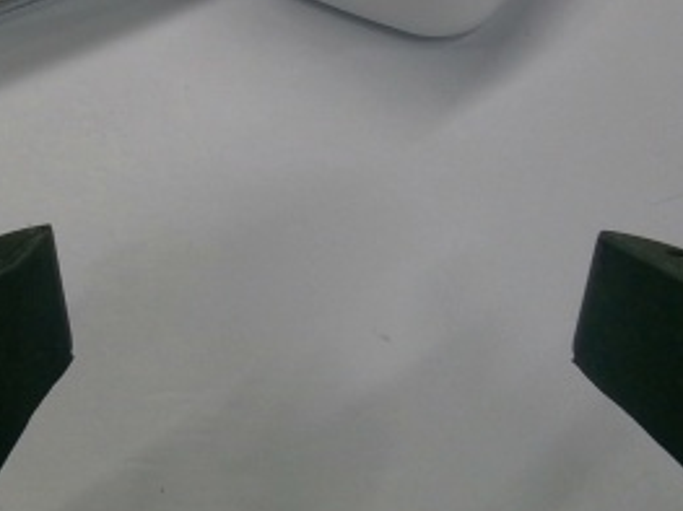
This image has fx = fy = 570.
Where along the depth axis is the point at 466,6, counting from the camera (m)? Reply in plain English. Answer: The range from the camera to the point at 466,6 is 0.217 meters.
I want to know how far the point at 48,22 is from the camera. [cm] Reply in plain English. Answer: Along the camera's viewing axis, the point at 48,22 is 21.5 centimeters out.
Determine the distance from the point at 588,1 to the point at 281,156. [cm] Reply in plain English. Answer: The straight-line distance between the point at 588,1 and the point at 281,156 is 15.4 centimeters.
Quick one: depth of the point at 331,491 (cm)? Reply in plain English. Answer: The range from the camera to the point at 331,491 is 12.3 centimeters.
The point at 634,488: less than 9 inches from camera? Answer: yes
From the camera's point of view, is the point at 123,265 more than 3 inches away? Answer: yes
